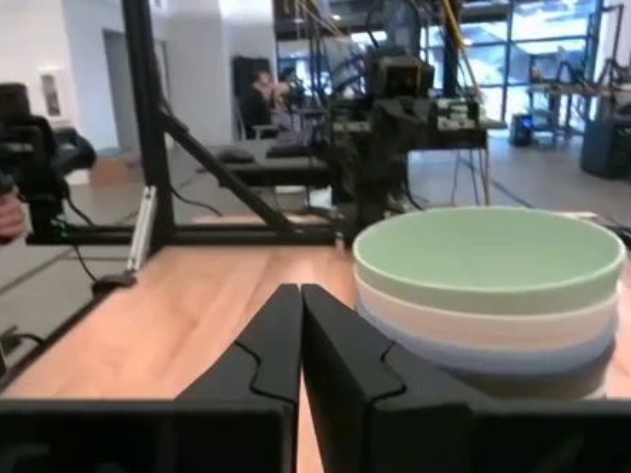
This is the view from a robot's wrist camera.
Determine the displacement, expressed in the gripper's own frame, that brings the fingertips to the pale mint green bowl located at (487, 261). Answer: Move 14.9 cm to the right, 8.4 cm down and 20.2 cm forward.
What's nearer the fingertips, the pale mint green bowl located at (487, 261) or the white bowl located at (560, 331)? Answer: Should be the white bowl.
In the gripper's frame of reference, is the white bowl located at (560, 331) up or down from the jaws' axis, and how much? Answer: The TCP, moving up or down in the gripper's frame to center on the white bowl located at (560, 331), needs to go 6.9 cm down.
